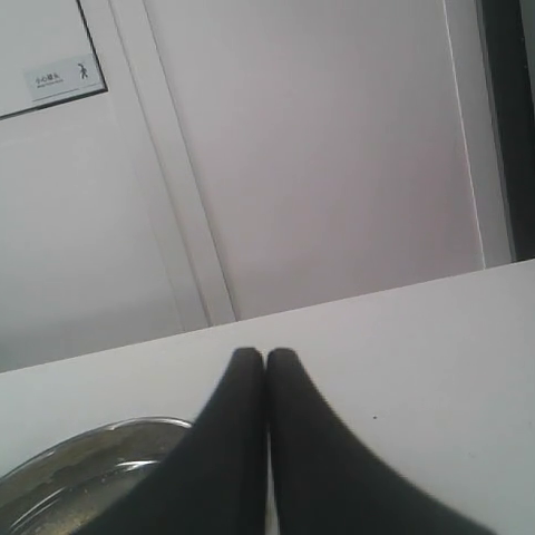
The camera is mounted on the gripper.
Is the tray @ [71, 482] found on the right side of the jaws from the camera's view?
no
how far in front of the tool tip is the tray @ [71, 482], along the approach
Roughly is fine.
0.28 metres
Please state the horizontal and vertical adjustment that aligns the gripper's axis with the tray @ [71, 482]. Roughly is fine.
0.16 metres left and 0.29 metres down
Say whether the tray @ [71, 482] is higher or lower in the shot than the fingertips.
lower
